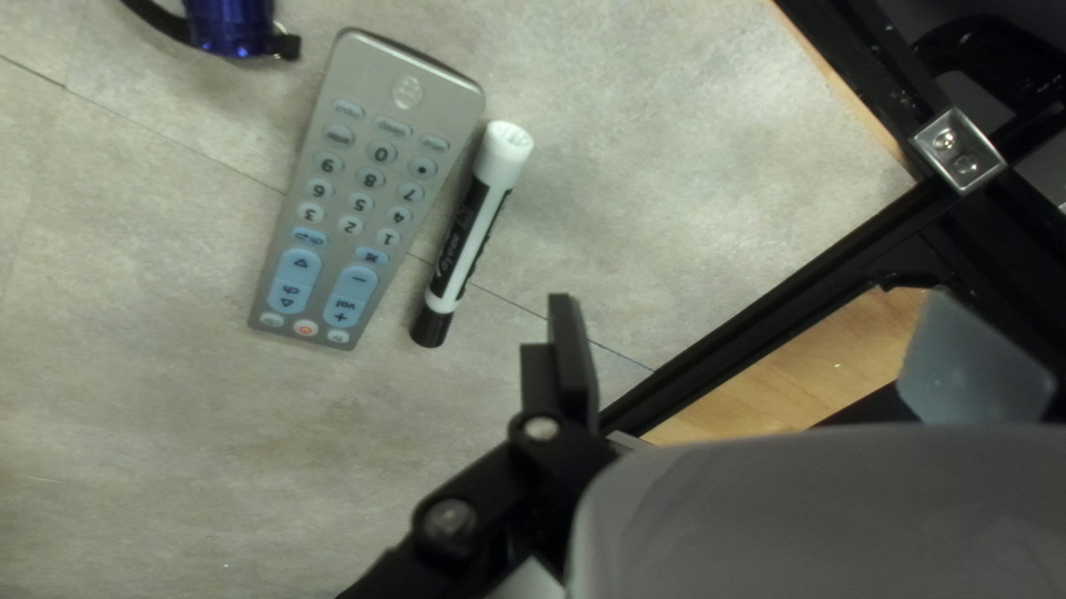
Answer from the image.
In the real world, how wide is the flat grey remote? around 48 mm
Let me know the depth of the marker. around 243 mm
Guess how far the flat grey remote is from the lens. around 212 mm
